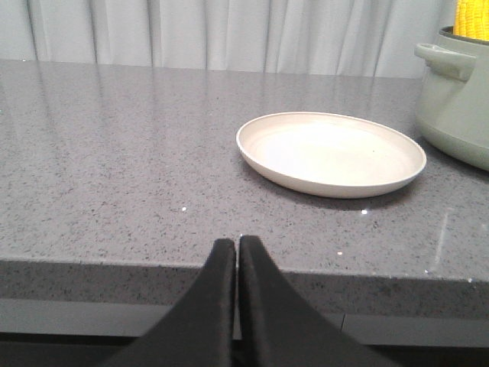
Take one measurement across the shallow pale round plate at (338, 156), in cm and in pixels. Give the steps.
Physical span: about 18.6 cm
Edge pixels: (237, 143), (423, 167)
Span in the image = sqrt((423 - 237)^2 + (167 - 143)^2) = 188 px
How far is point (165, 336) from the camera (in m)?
0.07
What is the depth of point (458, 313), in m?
0.28
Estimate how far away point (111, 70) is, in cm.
79.1
